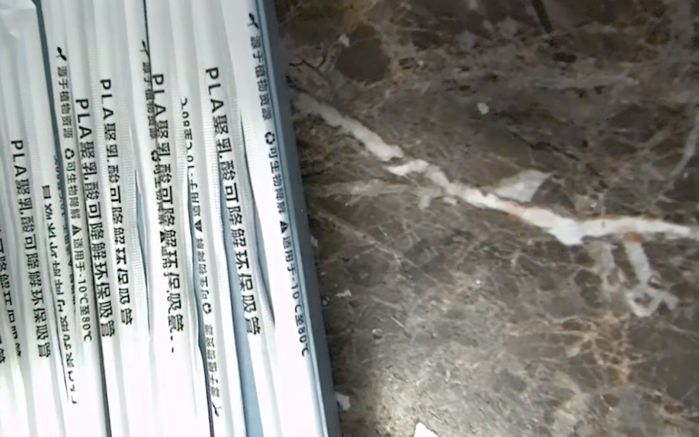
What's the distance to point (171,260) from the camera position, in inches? 7.3 inches.
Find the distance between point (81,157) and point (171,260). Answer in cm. 5.3 centimetres.
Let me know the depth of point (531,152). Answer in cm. 17.1 centimetres.
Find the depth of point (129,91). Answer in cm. 17.6 centimetres.
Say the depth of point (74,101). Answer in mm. 181 millimetres.
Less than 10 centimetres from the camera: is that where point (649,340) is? No.
